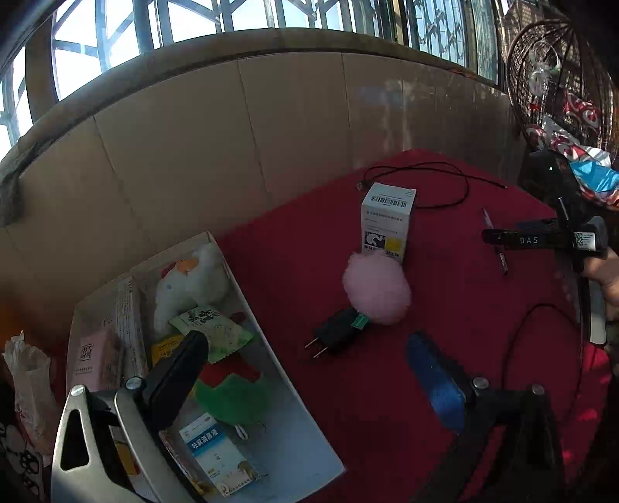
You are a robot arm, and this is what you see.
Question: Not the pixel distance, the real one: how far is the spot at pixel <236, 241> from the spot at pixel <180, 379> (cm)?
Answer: 27.8cm.

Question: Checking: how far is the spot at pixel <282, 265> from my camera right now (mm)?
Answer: 292mm.

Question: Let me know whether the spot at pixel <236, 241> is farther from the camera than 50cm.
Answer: No.

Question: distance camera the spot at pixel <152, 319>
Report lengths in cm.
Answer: 23.1cm.

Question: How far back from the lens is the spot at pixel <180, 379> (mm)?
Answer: 77mm.

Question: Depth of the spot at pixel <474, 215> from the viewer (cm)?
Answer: 31.5cm.

